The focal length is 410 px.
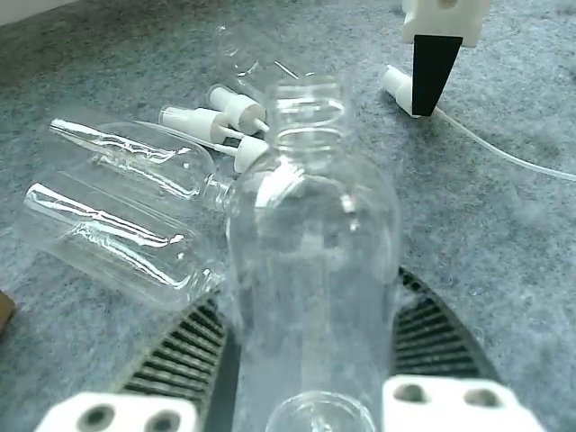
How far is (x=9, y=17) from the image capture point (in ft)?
1.187

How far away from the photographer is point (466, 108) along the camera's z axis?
0.285m

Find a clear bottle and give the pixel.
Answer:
(310,270)

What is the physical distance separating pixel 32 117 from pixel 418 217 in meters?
0.269

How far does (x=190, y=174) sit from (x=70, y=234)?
0.246 ft

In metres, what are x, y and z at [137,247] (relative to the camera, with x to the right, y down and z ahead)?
(-0.082, 0.018, 0.221)

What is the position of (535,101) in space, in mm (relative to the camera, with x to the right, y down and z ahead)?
(176, -80, 289)

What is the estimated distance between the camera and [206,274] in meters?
0.211

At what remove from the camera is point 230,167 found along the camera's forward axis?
25.4cm

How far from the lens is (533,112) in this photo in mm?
282

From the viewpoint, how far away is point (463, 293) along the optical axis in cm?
20.3

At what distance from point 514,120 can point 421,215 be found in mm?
111

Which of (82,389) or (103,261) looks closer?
(82,389)

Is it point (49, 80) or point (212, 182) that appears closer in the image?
point (212, 182)

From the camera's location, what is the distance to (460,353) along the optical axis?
3.61 inches

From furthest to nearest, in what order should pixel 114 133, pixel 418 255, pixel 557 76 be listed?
pixel 557 76 → pixel 114 133 → pixel 418 255

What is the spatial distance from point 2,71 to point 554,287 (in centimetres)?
40.8

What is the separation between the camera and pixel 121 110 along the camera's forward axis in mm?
291
